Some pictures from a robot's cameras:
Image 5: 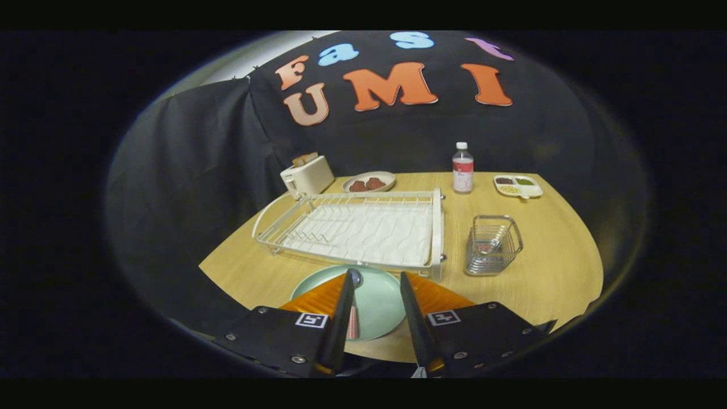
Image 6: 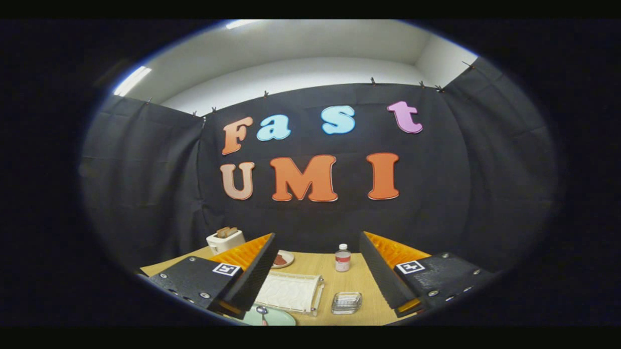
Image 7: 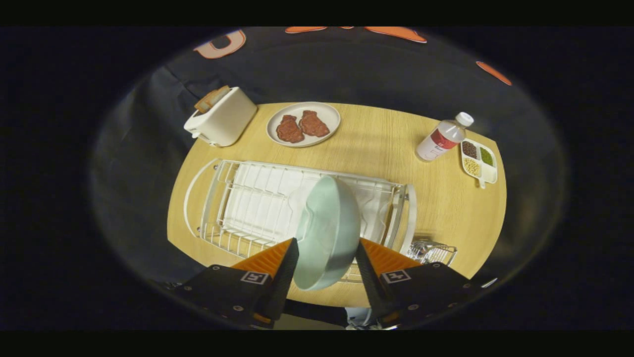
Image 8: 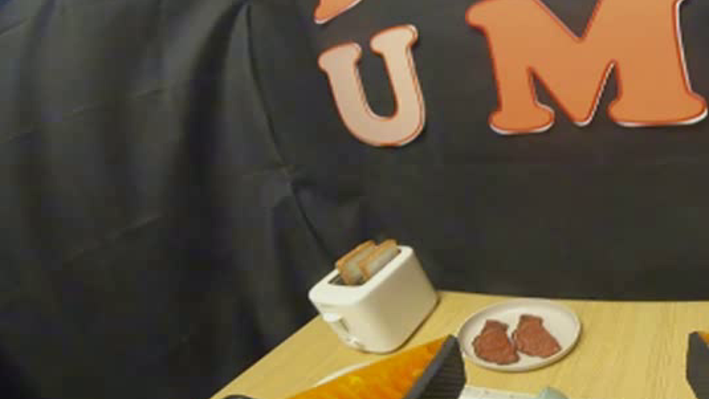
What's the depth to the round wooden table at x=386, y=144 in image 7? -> 0.36 meters or so.
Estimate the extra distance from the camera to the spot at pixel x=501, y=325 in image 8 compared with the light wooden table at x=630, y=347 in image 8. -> Just about 0.17 meters.
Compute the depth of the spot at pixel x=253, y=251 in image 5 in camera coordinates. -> The depth is 0.47 meters.
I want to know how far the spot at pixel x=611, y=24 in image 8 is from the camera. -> 0.51 meters.
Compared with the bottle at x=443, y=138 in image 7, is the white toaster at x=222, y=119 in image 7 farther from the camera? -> yep
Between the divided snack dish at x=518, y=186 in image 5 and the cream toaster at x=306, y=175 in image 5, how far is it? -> I get 0.73 meters.
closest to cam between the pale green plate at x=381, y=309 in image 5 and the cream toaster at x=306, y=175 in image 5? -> It's the pale green plate.
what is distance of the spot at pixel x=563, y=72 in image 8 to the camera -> Estimated at 0.61 meters.
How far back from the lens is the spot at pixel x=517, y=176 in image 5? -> 0.50 meters from the camera.
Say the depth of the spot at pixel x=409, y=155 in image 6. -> Depth: 0.72 meters.
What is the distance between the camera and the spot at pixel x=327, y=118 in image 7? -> About 0.40 meters from the camera.
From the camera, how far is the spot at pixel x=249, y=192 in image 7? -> Approximately 0.38 meters.
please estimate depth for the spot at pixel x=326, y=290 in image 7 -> Approximately 0.29 meters.
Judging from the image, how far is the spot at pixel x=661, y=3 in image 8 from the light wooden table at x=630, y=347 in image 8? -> Just about 0.61 meters.
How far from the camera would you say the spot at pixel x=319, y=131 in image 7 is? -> 0.38 meters, roughly.
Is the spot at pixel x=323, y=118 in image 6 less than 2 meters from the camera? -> yep
